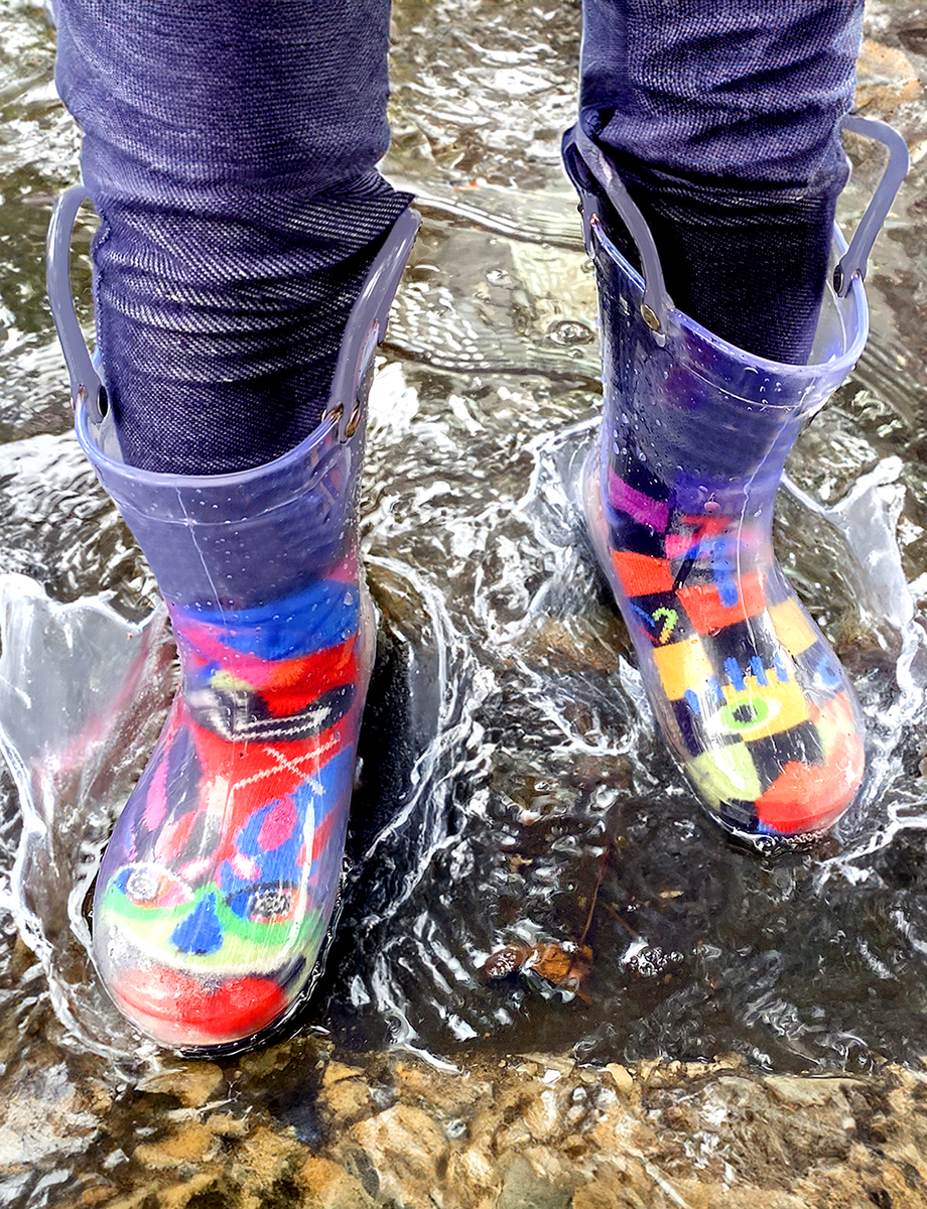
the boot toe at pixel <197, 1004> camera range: 19.6 inches
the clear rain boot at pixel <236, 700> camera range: 20.7 inches
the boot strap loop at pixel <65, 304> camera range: 18.4 inches
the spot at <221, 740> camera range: 21.0 inches
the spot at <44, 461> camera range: 27.0 inches
